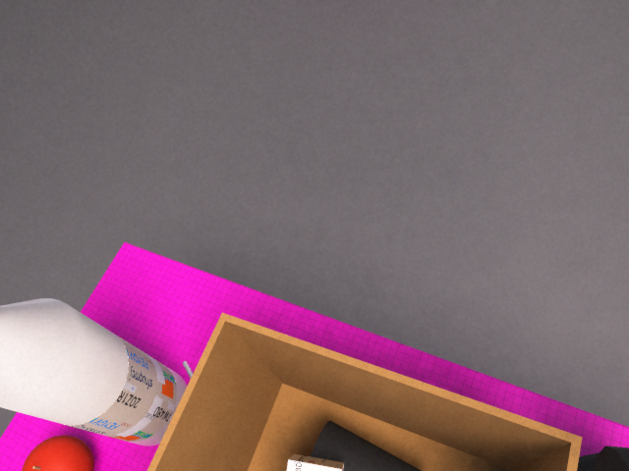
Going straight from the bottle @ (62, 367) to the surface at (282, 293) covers 1.16 m.
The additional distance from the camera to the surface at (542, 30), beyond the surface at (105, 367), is 1.44 m.
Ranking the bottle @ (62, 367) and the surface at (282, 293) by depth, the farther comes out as the surface at (282, 293).
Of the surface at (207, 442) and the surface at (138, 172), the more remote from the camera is the surface at (138, 172).
